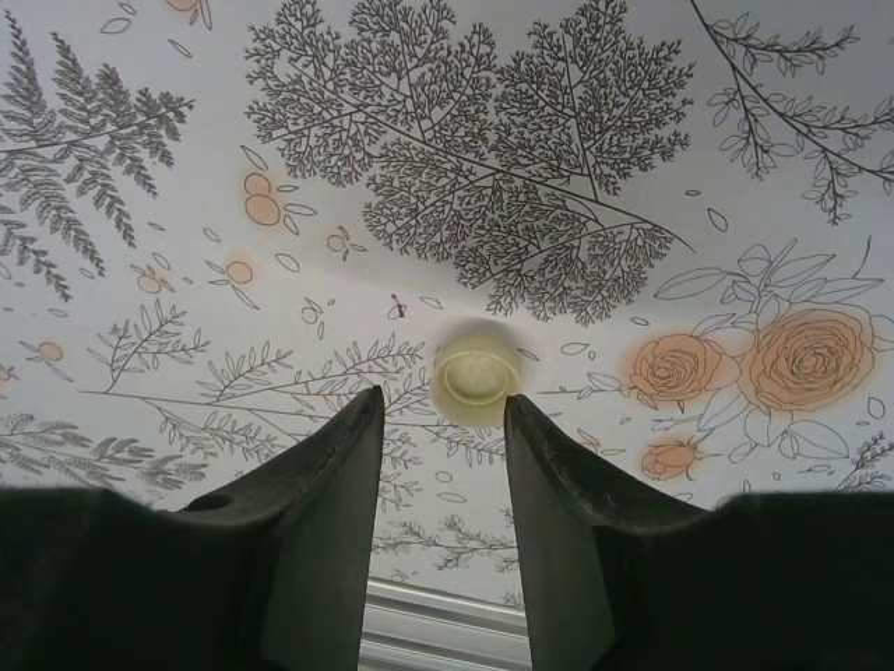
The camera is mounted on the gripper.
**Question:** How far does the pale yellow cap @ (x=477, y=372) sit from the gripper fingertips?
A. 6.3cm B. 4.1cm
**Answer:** B

